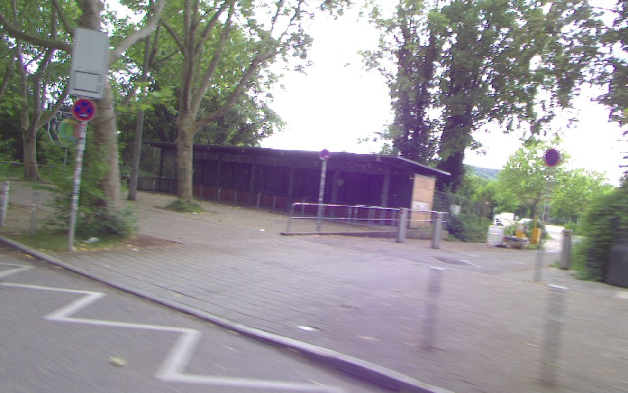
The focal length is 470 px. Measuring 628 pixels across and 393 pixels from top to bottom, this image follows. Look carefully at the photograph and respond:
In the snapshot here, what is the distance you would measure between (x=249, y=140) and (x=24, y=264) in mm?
32432

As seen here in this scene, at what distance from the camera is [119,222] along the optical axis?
34.2 feet

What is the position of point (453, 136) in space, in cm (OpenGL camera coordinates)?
(887, 370, -2905)

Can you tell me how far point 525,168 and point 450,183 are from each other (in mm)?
19583

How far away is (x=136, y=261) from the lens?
355 inches

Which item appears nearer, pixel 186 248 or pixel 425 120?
pixel 186 248

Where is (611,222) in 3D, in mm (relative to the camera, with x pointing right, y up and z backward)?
(7383, -606, -10841)

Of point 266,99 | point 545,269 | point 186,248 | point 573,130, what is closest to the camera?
point 186,248

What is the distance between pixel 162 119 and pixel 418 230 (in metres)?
27.4

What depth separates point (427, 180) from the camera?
23806mm

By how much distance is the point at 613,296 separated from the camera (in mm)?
9066

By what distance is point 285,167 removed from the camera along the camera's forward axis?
28.3 m

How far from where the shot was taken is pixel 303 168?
2539 cm

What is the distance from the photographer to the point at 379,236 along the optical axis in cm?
1879

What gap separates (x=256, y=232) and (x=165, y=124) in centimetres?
2795

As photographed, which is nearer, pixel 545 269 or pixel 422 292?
pixel 422 292

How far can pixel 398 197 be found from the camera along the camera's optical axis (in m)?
23.2

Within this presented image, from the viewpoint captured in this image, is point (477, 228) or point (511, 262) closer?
point (511, 262)

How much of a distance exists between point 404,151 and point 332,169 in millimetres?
8552

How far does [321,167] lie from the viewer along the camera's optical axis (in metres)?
24.7

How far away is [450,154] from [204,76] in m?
17.7

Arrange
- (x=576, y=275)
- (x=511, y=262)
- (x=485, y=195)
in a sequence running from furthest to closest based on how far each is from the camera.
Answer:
(x=485, y=195) > (x=511, y=262) > (x=576, y=275)

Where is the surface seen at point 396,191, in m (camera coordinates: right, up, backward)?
(4.20, 0.25, -23.33)
